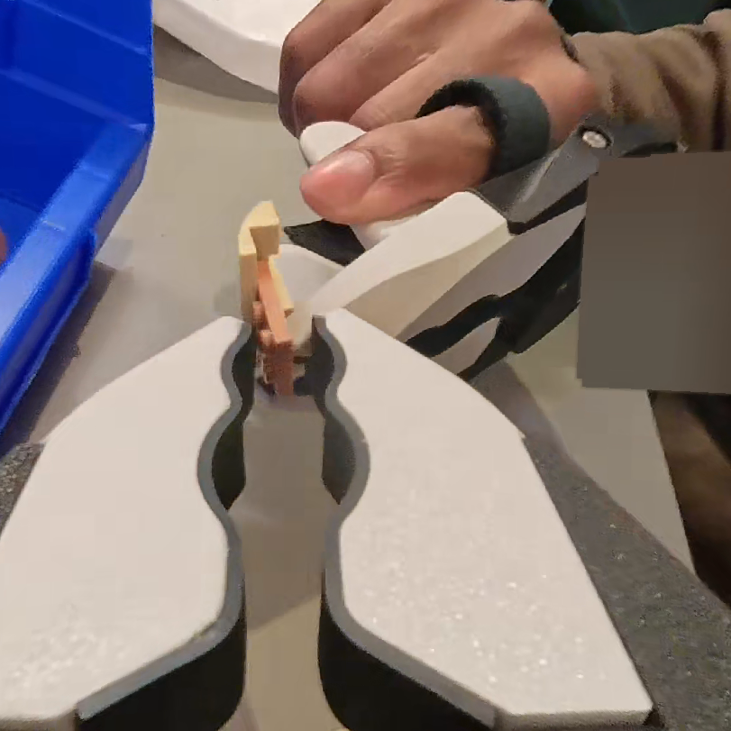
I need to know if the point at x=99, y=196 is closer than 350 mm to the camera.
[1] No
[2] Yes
[2]
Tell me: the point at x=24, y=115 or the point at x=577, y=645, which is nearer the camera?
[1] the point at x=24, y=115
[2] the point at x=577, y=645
[2]
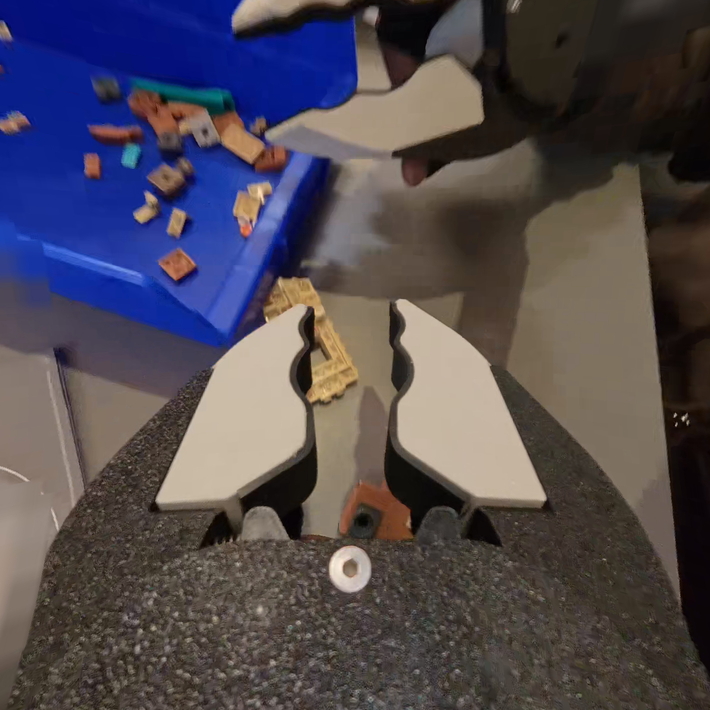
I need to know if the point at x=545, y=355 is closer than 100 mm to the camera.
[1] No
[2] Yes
[1]
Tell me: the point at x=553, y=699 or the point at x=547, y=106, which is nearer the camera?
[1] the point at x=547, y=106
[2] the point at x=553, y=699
[2]
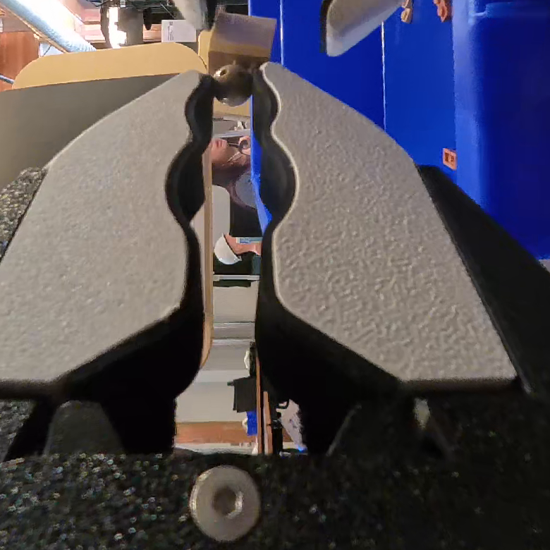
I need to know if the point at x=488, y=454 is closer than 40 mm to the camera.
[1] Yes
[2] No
[2]
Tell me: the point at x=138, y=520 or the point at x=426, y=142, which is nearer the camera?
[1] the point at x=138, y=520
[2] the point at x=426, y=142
[1]
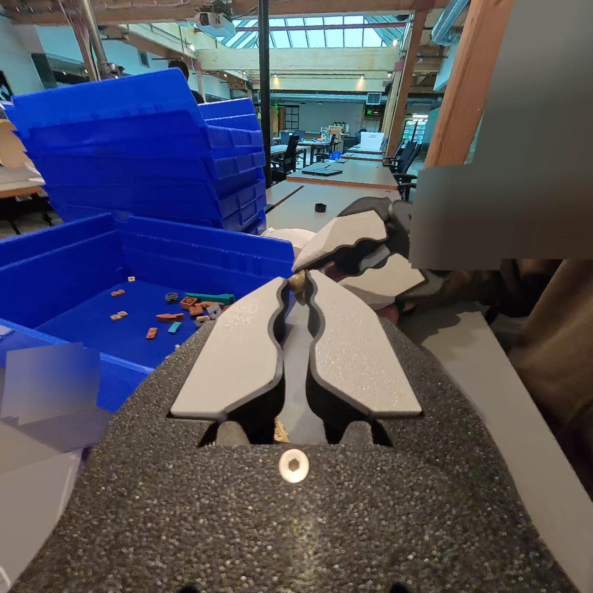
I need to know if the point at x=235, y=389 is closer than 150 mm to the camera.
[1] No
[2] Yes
[2]
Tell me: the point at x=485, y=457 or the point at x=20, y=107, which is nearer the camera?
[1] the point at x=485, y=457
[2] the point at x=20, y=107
[1]
